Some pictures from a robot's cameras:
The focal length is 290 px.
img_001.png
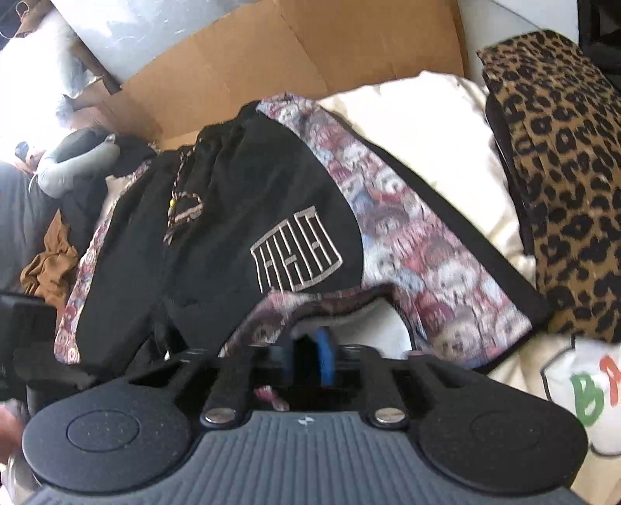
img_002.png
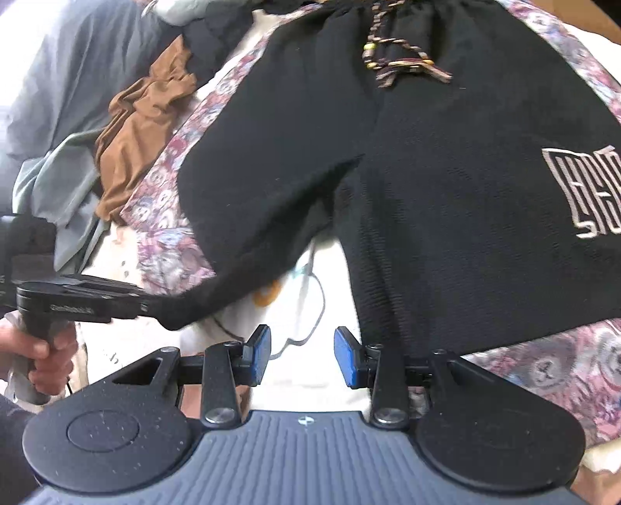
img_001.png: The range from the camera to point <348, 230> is 26.1 cm.
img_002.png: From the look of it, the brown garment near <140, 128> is 44.7 cm from the camera.
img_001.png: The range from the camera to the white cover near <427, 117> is 28.9 cm.
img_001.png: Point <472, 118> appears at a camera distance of 25.4 cm.
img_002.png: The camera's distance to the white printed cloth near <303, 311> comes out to 22.9 cm.
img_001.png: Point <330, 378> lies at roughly 8.5 cm from the camera.
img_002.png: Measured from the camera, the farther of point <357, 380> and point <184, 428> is point <357, 380>.
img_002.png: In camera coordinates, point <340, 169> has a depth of 23.5 cm.
